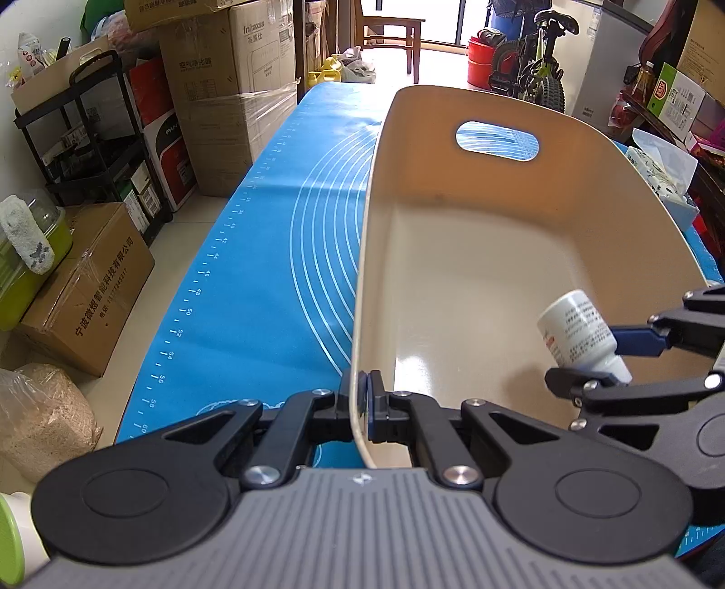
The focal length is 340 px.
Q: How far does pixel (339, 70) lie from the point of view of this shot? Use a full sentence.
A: The photo places pixel (339, 70) at a depth of 1398 millimetres.
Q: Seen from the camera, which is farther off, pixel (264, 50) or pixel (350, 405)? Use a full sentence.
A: Out of pixel (264, 50) and pixel (350, 405), the one further from the camera is pixel (264, 50).
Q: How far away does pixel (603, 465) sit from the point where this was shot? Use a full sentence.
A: The photo places pixel (603, 465) at a depth of 50 millimetres.
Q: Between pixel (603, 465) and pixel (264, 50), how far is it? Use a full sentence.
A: Taking depth into account, pixel (264, 50) and pixel (603, 465) are 1048 millimetres apart.
